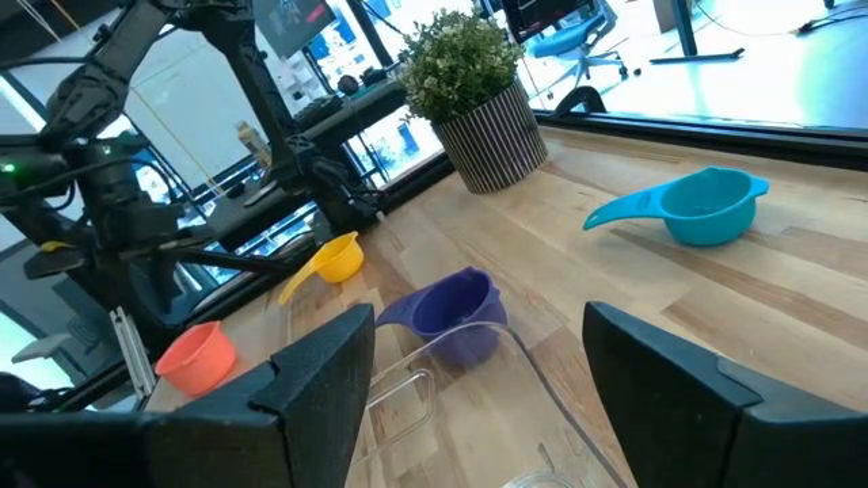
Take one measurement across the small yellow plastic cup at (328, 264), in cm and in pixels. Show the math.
Physical size ≈ 11.7 cm
Opposite edges: (285, 286), (361, 248)
Apparent size = √((361 - 285)² + (286 - 248)²) = 85 px
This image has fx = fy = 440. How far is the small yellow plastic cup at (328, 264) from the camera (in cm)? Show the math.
Distance = focal length · physical size / apparent size = 440 · 11.7 / 85 = 60.6 cm
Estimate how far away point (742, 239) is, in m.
0.322
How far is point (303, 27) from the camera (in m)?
1.117
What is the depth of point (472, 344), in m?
0.339
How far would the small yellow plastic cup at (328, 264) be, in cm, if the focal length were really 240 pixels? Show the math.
Distance = focal length · physical size / apparent size = 240 · 11.7 / 85 = 33.0 cm
